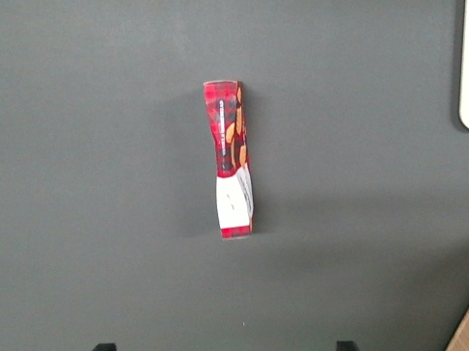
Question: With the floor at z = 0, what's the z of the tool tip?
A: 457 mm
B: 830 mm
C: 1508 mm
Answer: A

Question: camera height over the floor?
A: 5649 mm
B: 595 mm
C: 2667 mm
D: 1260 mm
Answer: B

